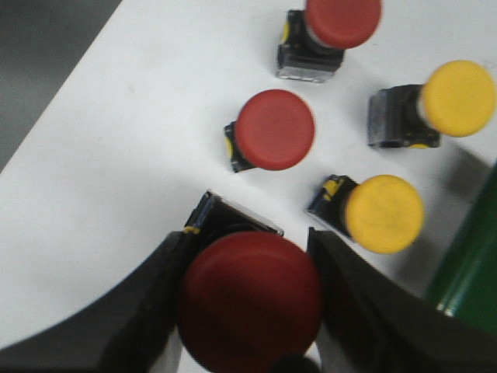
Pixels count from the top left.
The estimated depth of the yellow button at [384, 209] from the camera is 0.18 m.
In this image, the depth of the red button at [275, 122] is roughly 0.18 m.
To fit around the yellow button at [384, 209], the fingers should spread 0.04 m.
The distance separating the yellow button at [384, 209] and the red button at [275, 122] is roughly 0.07 m.
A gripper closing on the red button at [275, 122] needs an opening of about 0.04 m.
